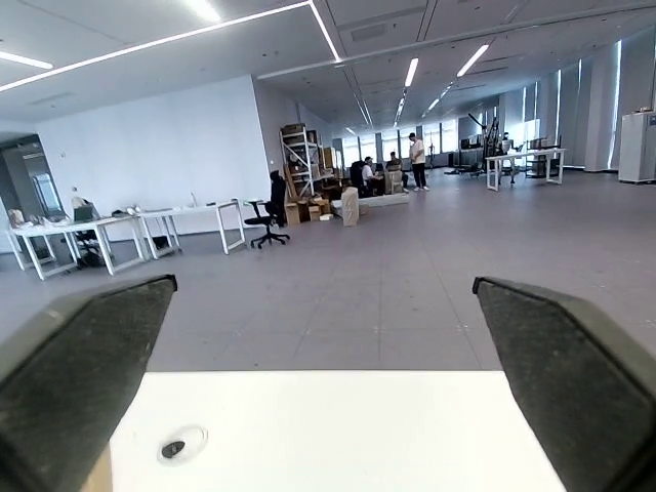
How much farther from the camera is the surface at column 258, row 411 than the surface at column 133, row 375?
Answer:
The surface at column 258, row 411 sits 33.6 centimeters further back.
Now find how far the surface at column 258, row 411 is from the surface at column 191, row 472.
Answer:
I'd say 9.8 centimeters.
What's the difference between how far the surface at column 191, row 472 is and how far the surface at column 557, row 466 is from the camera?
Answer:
The surface at column 191, row 472 is 27.7 centimeters farther back.
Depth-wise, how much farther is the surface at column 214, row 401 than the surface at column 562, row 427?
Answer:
Depth difference is 38.3 centimeters.
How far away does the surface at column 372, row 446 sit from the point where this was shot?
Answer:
Around 34.2 centimeters.
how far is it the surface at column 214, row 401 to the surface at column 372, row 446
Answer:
It comes to 23.5 centimeters.
